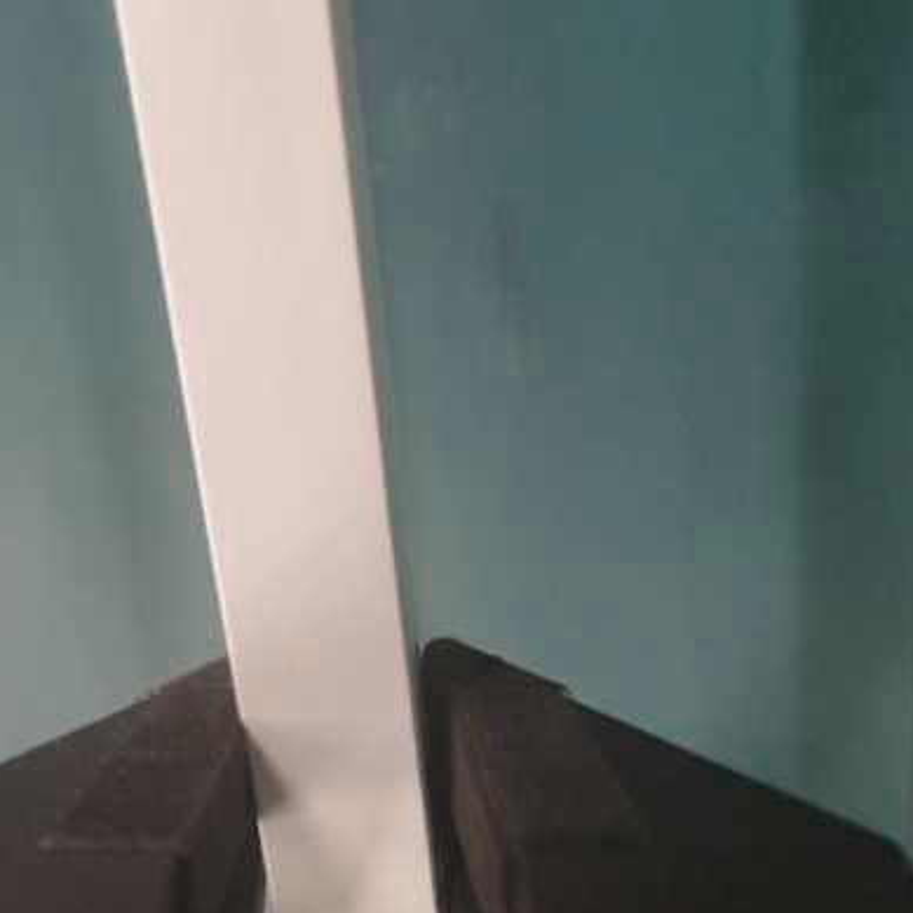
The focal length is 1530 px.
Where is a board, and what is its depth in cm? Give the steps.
Position in the image: (266, 353)
Opposite edges: (212, 558), (389, 537)
Size in the image = √((389 - 212)² + (558 - 537)²) = 178 px
Physical size ≈ 1.4 cm
Depth = focal length × physical size / size in the image = 1530 × 1.4 / 178 = 12.0 cm
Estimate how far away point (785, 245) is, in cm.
44.6
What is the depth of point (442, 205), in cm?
45.0
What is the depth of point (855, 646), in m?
0.50
